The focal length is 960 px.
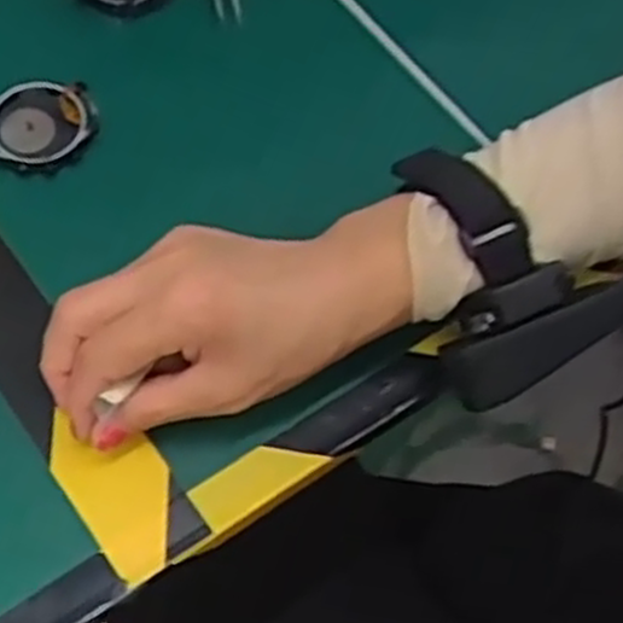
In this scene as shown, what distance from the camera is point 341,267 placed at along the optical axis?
366 mm

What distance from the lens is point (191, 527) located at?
0.37 meters

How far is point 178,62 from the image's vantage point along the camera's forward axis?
52.2 cm

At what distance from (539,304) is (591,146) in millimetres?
73

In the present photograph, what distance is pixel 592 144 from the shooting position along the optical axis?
40.0 centimetres

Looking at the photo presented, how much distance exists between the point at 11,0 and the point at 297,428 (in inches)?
10.73

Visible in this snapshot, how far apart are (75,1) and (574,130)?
24.9 centimetres

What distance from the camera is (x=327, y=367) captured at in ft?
1.24

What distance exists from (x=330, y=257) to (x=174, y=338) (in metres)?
0.07

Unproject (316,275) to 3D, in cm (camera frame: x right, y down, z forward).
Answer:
(0.2, -1.3, 36.1)

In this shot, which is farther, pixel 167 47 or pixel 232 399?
pixel 167 47

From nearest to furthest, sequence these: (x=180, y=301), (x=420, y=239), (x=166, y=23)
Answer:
(x=180, y=301), (x=420, y=239), (x=166, y=23)

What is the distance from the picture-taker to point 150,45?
1.668ft

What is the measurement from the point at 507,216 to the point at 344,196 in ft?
0.89

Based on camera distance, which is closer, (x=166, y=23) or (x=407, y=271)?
(x=407, y=271)

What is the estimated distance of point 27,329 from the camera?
39.4 cm

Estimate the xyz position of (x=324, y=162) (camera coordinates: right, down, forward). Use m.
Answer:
(0.007, -0.093, 0.616)

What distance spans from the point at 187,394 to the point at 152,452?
0.04m

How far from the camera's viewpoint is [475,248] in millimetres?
376

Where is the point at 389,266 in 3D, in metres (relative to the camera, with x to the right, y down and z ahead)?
(0.029, -0.017, 0.370)

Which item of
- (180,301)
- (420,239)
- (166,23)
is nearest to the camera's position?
(180,301)

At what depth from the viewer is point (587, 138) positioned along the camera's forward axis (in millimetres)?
402

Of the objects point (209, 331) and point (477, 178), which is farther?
point (477, 178)
